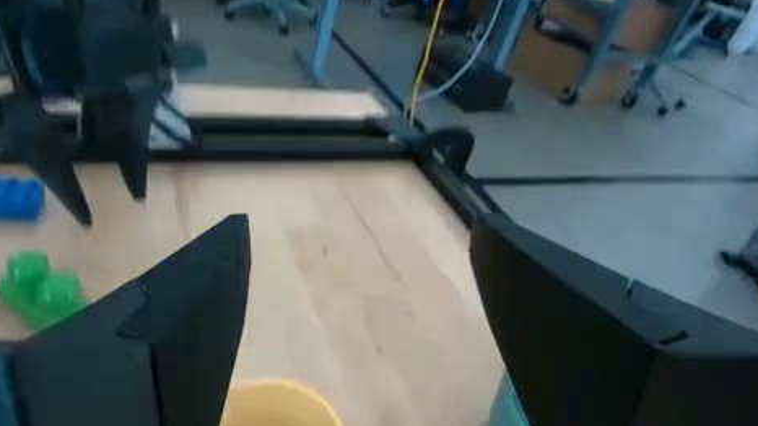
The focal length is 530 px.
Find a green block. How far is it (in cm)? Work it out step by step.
Location: (38, 293)
Opposite edges: (20, 317), (55, 272)
Span in the image = √((55 − 20)² + (317 − 272)²) = 57 px
Physical span ≈ 3.8 cm
Depth = focal length × physical span ÷ span in the image = 530 × 3.8 ÷ 57 = 35.3 cm
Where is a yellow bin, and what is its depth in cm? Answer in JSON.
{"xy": [272, 407], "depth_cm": 27.5}
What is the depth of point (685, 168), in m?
2.906
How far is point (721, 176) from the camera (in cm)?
292.2
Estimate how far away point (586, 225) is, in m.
2.196
